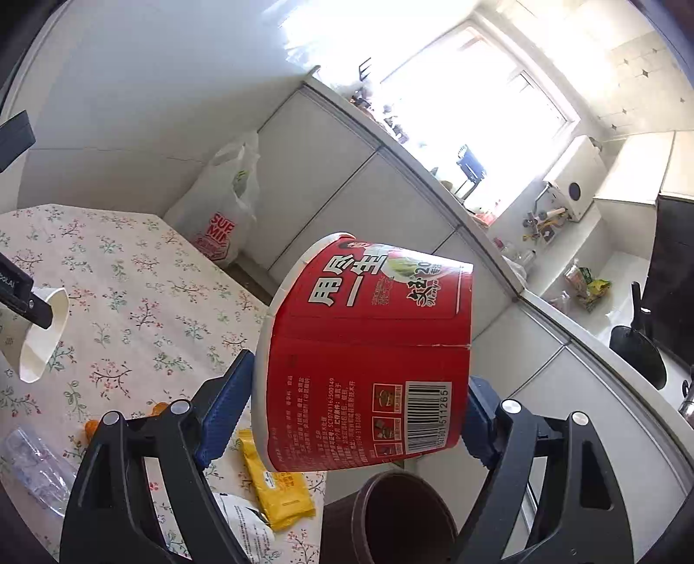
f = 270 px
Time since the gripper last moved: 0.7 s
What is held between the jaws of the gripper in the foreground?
a red paper tub
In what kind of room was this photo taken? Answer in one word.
kitchen
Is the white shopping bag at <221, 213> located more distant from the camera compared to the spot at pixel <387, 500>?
Yes.
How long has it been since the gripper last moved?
It has been 0.7 s since the gripper last moved.
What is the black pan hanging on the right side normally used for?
cooking food
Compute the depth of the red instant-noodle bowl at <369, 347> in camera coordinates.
~3.4 inches.
